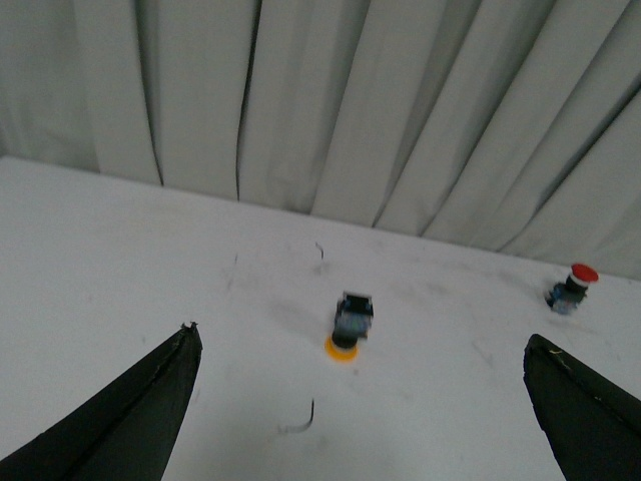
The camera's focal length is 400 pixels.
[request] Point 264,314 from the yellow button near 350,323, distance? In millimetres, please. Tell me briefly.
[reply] The vector from point 264,314 to the yellow button near 350,323 has a length of 120 millimetres.
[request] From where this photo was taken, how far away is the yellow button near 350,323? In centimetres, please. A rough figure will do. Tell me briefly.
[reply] The range from the camera to the yellow button near 350,323 is 41 centimetres.
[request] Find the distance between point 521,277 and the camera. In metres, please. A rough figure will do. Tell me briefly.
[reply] Point 521,277 appears at a camera distance of 0.66 metres.
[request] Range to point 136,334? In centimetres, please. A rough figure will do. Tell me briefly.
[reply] From the viewpoint of this photo, point 136,334 is 42 centimetres away.
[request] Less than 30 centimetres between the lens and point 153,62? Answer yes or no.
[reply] no
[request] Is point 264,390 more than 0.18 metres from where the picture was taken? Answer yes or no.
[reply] yes
